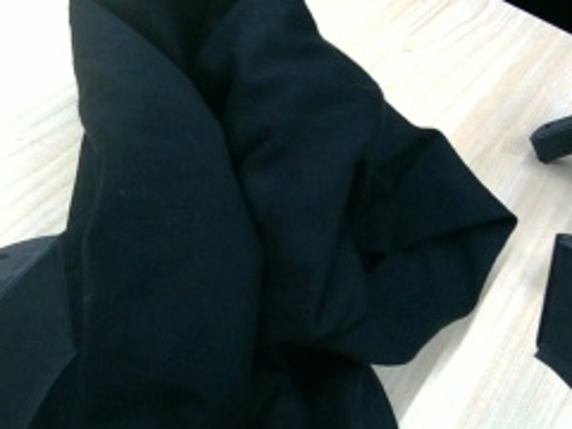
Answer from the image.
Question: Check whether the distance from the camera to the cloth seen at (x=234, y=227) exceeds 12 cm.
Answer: Yes.

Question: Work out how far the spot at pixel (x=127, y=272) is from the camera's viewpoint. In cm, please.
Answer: 14.3 cm.

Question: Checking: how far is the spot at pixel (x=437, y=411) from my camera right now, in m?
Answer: 0.226 m.

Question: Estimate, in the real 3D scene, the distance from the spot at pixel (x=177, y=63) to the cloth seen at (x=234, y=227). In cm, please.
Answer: 8.9 cm.

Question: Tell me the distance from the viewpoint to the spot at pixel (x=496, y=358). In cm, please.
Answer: 24.6 cm.

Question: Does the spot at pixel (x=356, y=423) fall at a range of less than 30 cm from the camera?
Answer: Yes.

